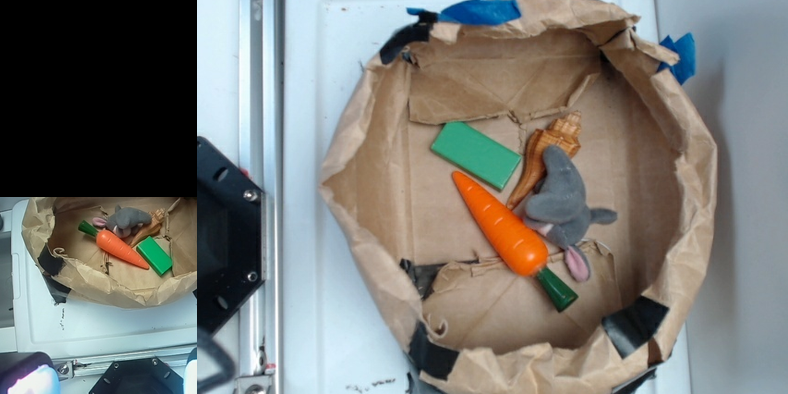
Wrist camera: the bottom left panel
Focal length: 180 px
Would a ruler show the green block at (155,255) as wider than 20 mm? Yep.
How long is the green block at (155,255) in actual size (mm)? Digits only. 62
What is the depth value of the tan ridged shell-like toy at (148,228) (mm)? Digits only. 276
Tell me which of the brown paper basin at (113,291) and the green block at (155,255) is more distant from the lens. green block
